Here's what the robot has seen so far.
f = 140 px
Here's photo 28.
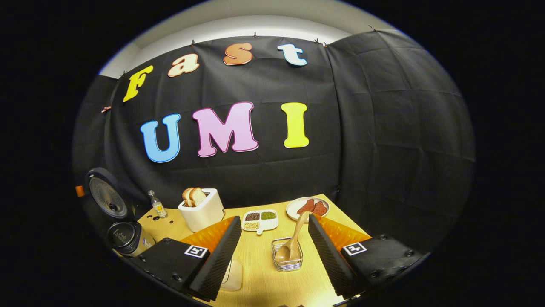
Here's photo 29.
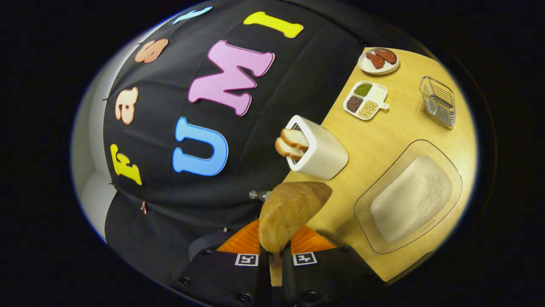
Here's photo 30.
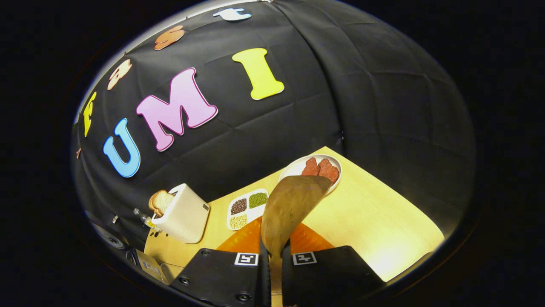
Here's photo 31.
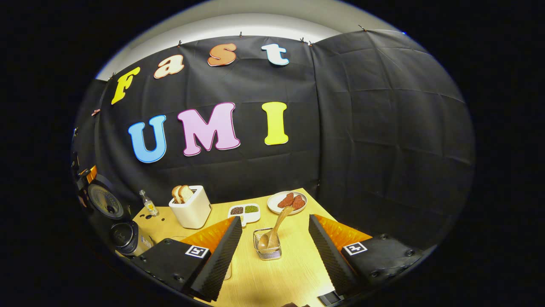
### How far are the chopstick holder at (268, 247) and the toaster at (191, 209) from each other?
About 364mm, straight-line.

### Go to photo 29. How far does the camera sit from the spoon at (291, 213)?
Roughly 88mm.

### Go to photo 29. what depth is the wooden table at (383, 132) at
It's about 288mm away.

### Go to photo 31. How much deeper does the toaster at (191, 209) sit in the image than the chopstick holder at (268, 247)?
Just about 154mm.

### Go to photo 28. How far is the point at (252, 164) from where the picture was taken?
779mm from the camera.

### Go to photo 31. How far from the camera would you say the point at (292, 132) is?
Roughly 919mm.

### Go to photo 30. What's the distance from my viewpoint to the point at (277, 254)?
That's 73mm.

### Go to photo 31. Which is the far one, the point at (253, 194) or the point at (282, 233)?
The point at (253, 194), it's more distant.

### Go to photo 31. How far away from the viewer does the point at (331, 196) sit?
That's 1001mm.

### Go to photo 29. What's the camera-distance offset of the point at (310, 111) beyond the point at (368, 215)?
It's 358mm deeper.

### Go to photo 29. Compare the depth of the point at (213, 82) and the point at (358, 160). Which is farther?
The point at (213, 82), by depth.

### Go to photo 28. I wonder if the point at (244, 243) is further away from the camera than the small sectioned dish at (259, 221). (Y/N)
N

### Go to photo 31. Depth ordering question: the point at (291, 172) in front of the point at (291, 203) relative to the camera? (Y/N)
N

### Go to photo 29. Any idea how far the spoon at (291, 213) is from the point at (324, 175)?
It's about 362mm.

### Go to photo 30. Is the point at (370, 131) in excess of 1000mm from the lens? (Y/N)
N

